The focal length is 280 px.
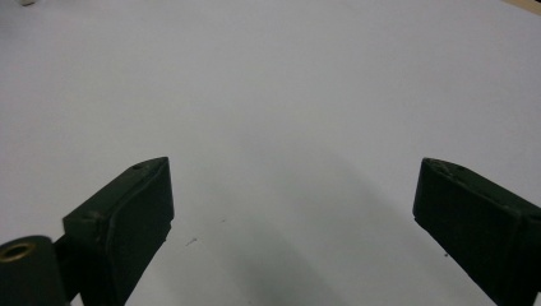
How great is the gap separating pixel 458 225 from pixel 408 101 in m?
0.15

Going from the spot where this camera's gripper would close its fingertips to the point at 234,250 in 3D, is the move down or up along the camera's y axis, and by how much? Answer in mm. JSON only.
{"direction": "down", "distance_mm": 42}

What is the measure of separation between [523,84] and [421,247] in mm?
177

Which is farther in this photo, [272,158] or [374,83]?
[374,83]

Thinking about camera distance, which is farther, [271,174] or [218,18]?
[218,18]

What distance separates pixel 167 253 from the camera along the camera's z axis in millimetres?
140

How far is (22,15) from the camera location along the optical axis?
0.23 m

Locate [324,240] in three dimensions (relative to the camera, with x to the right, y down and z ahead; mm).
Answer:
(30, 47, 148)

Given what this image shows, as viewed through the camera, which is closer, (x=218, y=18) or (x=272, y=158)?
(x=272, y=158)

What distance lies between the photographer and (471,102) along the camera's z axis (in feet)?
0.68

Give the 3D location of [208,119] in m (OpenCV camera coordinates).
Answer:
(-0.041, -0.023, 0.187)

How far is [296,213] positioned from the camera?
0.15m

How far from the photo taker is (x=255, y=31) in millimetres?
241

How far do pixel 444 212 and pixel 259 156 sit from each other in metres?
0.11

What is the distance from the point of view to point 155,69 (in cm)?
20.9

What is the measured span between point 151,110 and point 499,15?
335mm

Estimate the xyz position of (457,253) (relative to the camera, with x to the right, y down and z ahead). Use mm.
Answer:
(53, 28, 78)

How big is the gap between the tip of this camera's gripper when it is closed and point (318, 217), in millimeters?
54

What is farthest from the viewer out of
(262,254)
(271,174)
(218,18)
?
(218,18)

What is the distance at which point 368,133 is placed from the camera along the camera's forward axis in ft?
0.61

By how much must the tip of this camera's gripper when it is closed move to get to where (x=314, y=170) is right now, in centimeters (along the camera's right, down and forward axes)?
(1.9, 0.2, 5.8)

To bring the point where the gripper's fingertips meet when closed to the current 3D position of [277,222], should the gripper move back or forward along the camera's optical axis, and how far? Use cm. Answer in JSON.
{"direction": "forward", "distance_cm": 4.0}

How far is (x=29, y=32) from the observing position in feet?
0.74

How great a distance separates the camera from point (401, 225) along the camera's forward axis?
0.15 m

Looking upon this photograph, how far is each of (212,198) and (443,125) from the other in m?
0.17

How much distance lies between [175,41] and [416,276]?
23.5cm

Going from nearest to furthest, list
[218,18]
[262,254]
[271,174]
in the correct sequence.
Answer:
[262,254] < [271,174] < [218,18]
